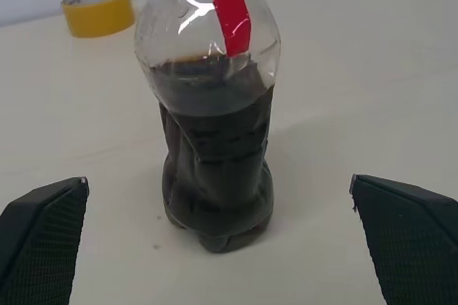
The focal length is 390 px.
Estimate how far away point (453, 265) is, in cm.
6.6
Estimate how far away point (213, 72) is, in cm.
14.0
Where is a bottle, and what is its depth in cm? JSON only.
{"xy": [207, 46], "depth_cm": 13.8}
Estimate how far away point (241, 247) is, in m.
0.19
